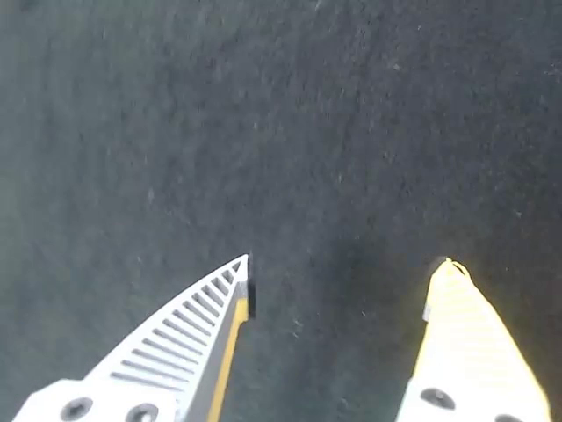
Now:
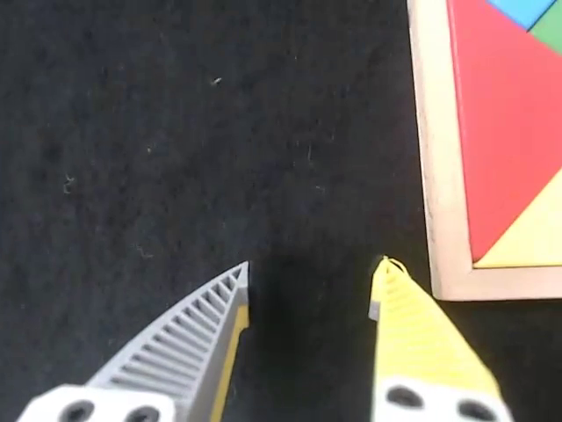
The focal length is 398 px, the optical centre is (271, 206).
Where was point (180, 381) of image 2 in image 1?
on the gripper
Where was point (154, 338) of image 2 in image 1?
on the gripper
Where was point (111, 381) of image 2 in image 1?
on the gripper
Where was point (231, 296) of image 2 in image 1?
on the gripper
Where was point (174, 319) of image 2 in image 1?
on the gripper
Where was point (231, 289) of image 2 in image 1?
on the gripper
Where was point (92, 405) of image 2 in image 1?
on the gripper
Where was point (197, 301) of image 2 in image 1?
on the gripper
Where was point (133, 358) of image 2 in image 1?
on the gripper
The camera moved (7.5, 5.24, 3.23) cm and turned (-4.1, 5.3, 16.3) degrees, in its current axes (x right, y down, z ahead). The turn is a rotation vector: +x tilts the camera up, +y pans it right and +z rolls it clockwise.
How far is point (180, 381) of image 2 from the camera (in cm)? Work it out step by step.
Match in image 1: it moves with the camera, so can't triangulate
Estimated depth: about 8.1 cm
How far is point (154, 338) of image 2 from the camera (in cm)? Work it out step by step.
Match in image 1: it moves with the camera, so can't triangulate
Estimated depth: about 9.3 cm
